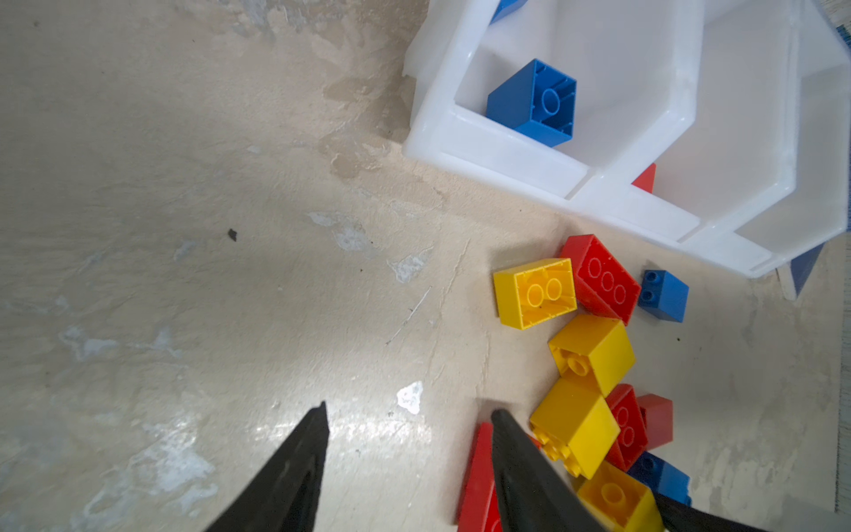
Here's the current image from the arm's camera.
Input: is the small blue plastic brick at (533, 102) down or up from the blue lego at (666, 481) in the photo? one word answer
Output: up
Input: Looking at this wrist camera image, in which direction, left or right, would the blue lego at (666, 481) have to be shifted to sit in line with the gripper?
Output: left
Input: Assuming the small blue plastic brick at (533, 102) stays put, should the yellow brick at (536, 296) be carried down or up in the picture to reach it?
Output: up
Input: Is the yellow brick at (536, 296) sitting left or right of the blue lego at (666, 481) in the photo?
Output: left
